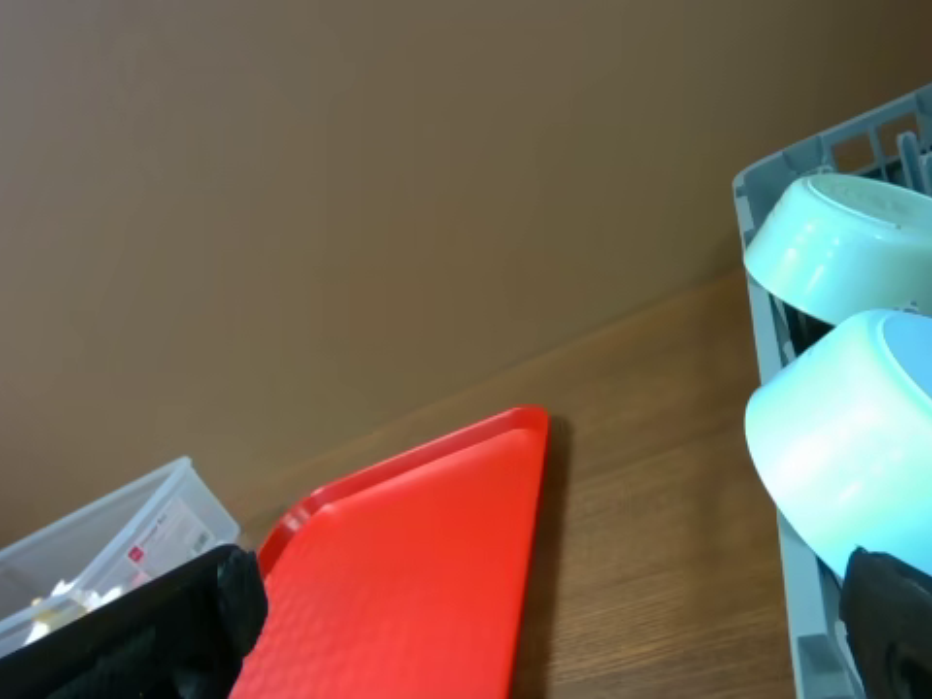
Query: Tool tip moves 100mm along its heading. Still short of the tray located at 424,564 afterwards? (yes/no)
Result: yes
Query: how far sideways is the tray located at 424,564 from the tool tip
Result: left 93mm
